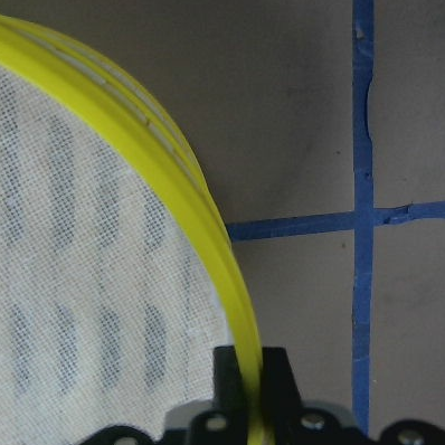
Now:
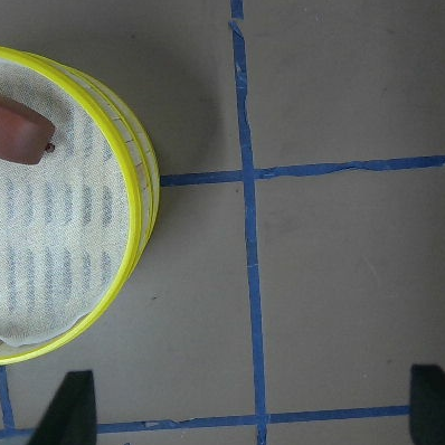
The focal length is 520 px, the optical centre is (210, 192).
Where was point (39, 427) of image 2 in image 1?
on the gripper
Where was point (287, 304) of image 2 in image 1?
[410, 412]
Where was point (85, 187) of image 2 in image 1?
[103, 303]
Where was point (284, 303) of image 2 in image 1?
[405, 410]
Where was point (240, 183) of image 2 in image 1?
[350, 234]
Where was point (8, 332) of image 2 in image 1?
out of view
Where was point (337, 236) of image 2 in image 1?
out of view
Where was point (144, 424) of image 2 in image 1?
out of view
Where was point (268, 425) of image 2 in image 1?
out of view
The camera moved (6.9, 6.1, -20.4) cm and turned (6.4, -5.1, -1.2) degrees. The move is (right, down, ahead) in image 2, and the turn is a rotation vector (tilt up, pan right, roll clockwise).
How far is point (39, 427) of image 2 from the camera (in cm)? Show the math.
Match in image 1: it moves with the camera, so can't triangulate
Depth ≈ 11.6 cm
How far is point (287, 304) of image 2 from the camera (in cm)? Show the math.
Match in image 1: (410, 412)
Lens distortion: small
Corrected for the turn = (410, 412) rotated by (-6.4, 5.1, 1.2) degrees = (473, 500)
Parallax in y = 500 - 304 = 196 px
Pixels from centre = 500 - 192 = 308 px
Depth = (focal length × move down - pixels from centre × move ahead) / parallax = (520 × 6.1 - 308 × (-20.4)) / 196 = (3172 - (-6283.2)) / 196 = 9455.2 / 196 = 48.2 cm
